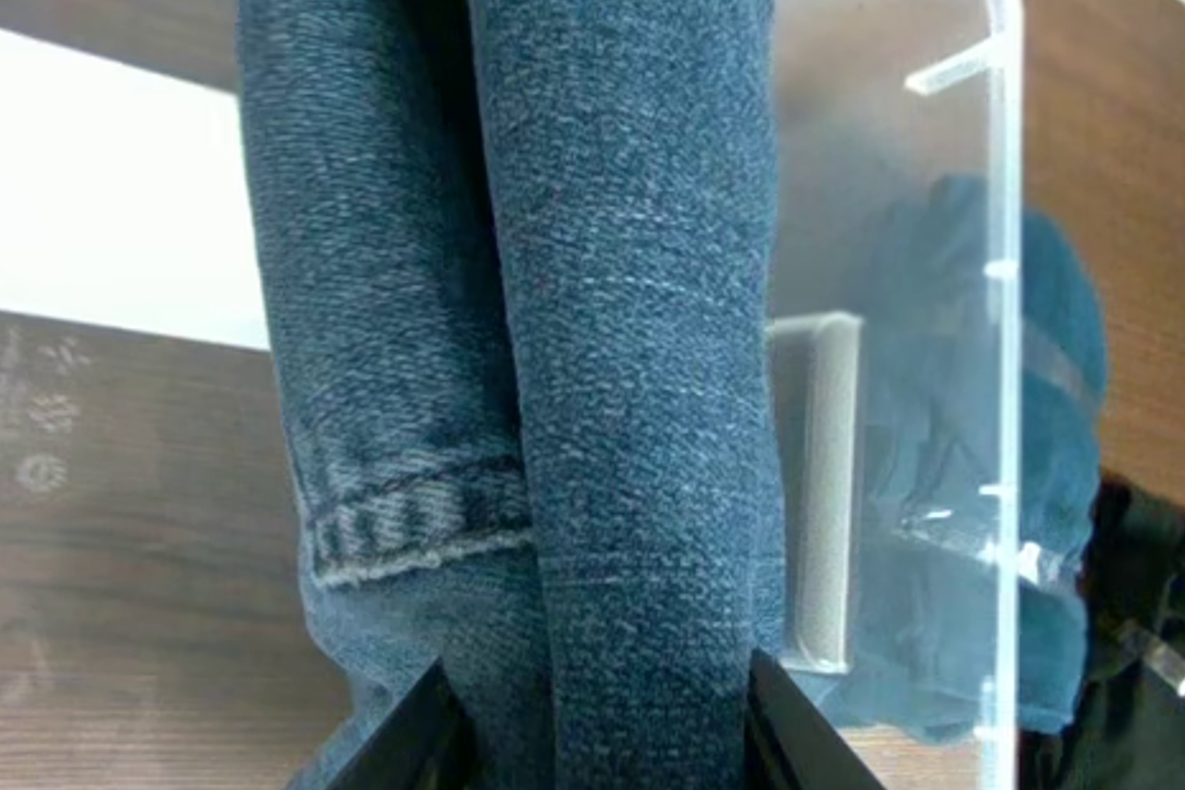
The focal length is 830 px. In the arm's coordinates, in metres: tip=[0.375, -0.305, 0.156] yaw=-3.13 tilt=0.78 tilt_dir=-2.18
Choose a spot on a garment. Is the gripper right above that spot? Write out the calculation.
Garment: pixel (1153, 783)
Where the gripper would land: (608, 694)
Offset right in the picture ≈ 0.352 m
Offset up in the picture ≈ -0.092 m
Picture right, in the arm's axes = (cos(yaw), sin(yaw)) = (cos(-3.13), sin(-3.13)) = (-1.000, -0.012)
Picture up, in the arm's axes = (-sin(yaw), cos(yaw)) = (0.012, -1.000)
Move = offset right × picture right + offset up × picture up = 0.352 × (-1.000, -0.012) + (-0.092) × (0.012, -1.000) = (-0.353, 0.088) m
Goal = tip + move = (0.375, -0.305) + (-0.353, 0.088) = (0.022, -0.217) m
Distance to move = √((-0.353)² + 0.088²) = 0.364 m
Lined up (within 0.02 m)? 0.364 ≥ 0.02, so no
